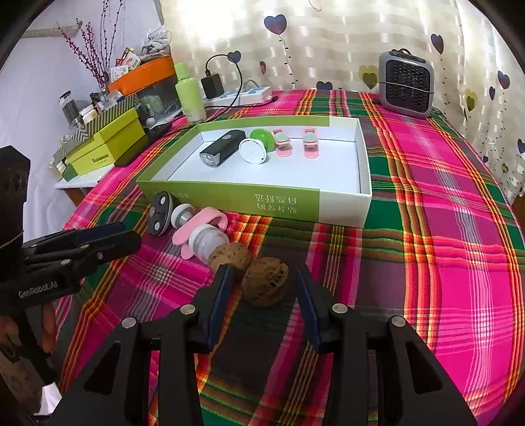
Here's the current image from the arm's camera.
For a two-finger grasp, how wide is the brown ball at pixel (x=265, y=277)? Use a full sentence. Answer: The brown ball at pixel (x=265, y=277) has a width of 2.4 centimeters.
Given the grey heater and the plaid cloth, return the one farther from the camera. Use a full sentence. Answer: Comparing the grey heater with the plaid cloth, the object at greater depth is the grey heater.
